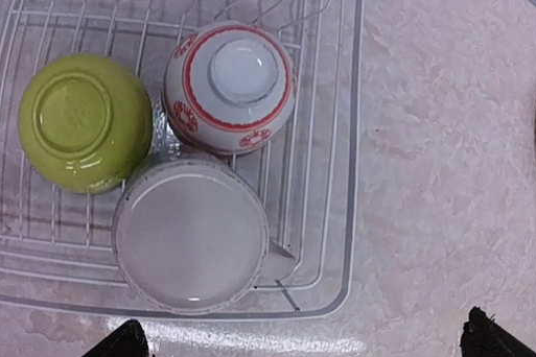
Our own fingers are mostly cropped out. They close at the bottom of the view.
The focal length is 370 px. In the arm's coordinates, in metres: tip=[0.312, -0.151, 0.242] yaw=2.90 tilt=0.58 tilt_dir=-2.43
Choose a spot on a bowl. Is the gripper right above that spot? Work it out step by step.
Bowl: at (86, 112)
Spot straight below the gripper: (245, 270)
Gap right in the picture ≈ -0.091 m
Gap up in the picture ≈ 0.086 m
Picture right, in the arm's axes = (cos(yaw), sin(yaw)) = (cos(2.90), sin(2.90)) = (-0.971, 0.239)
Picture up, in the arm's axes = (-sin(yaw), cos(yaw)) = (-0.239, -0.971)
Move = gap right × picture right + gap up × picture up = -0.091 × (-0.971, 0.239) + 0.086 × (-0.239, -0.971) = (0.068, -0.105) m
Target = tip + move = (0.312, -0.151) + (0.068, -0.105) = (0.380, -0.256) m
Distance to move = √(0.068² + (-0.105)²) = 0.125 m
Lined up (within 0.02 m)? 0.125 ≥ 0.02, so no
